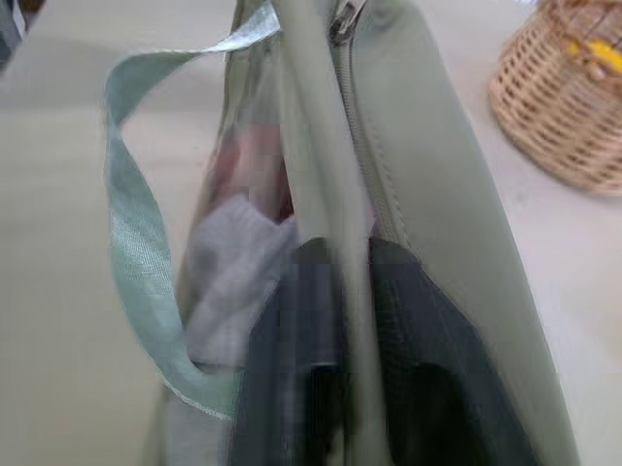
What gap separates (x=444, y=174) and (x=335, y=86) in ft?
0.12

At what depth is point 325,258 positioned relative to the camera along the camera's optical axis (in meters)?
0.08

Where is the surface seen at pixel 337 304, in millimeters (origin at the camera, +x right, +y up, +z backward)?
(6, -13, -68)

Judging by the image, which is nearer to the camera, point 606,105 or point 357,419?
point 357,419

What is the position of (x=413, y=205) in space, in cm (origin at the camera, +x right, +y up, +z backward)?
(2.7, 0.7, -9.5)

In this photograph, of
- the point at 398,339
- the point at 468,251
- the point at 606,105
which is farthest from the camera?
the point at 606,105

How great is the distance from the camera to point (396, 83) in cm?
10.9

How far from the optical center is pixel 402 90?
108mm

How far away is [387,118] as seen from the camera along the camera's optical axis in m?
0.10

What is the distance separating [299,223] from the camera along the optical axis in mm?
92

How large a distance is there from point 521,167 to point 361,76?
0.34m

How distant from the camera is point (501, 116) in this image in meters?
0.39

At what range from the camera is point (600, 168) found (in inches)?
13.97

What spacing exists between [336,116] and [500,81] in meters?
0.39

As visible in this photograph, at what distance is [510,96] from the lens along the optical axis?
384 mm

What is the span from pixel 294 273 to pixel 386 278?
0.02 metres

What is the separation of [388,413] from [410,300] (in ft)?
0.06

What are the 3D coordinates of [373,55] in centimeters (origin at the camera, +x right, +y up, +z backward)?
(1.9, 5.1, -11.0)

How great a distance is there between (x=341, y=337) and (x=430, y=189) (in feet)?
0.17

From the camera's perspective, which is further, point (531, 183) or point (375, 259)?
point (531, 183)

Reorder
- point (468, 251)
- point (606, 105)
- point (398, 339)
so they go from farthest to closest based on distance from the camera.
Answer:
point (606, 105) → point (468, 251) → point (398, 339)

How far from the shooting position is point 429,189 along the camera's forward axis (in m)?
0.10

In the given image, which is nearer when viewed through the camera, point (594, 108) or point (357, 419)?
point (357, 419)
